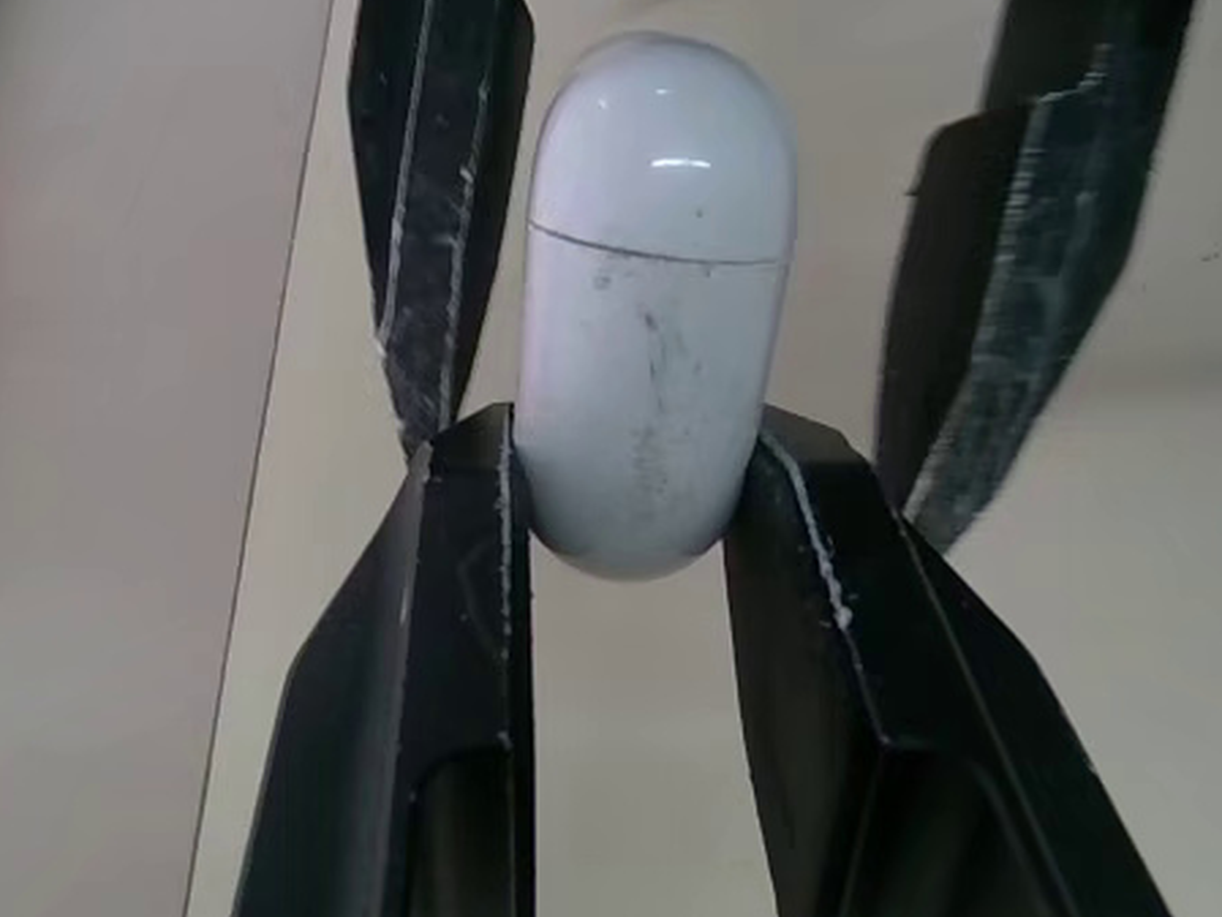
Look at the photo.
| the white earbud case actual length (cm) | 4 |
| the white earbud case grip opening (cm) | 2 |
